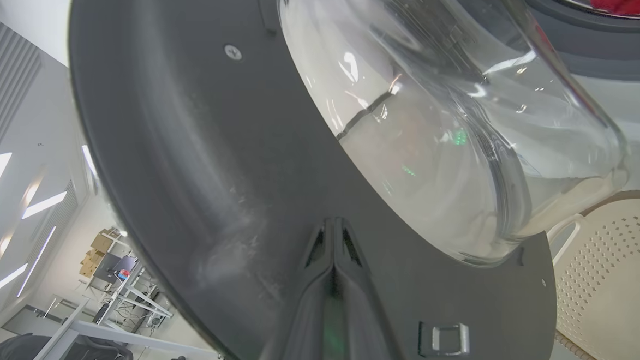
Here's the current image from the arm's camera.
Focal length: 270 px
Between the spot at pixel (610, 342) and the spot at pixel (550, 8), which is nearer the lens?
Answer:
the spot at pixel (550, 8)
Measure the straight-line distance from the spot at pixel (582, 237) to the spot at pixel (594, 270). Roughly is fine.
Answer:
5 cm
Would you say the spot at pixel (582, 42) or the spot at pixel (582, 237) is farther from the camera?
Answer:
the spot at pixel (582, 237)
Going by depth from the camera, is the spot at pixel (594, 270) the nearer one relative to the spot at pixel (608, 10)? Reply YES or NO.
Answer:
NO
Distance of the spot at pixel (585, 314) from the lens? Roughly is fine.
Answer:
35 cm
